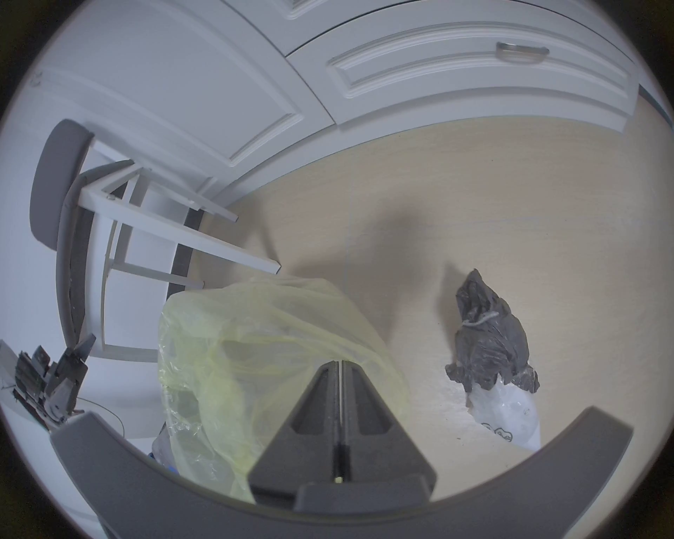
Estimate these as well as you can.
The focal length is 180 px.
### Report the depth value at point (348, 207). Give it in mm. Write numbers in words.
Three hundred seventy-three millimetres.

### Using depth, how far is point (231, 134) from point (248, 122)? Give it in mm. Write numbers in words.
Seventy-one millimetres.

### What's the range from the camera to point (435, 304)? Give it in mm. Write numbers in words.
Two hundred forty-eight millimetres.

